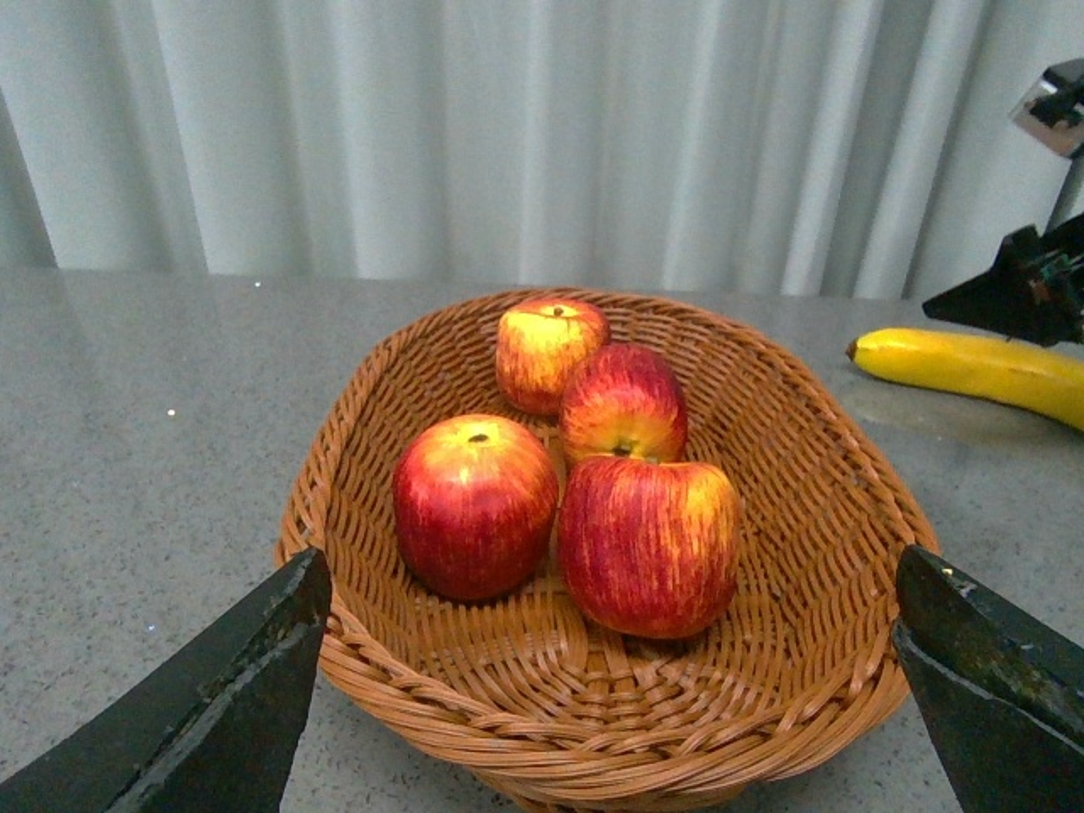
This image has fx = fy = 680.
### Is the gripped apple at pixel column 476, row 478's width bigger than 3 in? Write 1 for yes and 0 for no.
0

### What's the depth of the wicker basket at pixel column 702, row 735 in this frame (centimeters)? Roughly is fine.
16 cm

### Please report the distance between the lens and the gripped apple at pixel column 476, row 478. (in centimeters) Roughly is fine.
26 cm

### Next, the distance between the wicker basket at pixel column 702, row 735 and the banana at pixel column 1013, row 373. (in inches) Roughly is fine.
17 in

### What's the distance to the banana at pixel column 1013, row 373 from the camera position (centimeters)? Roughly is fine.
46 cm

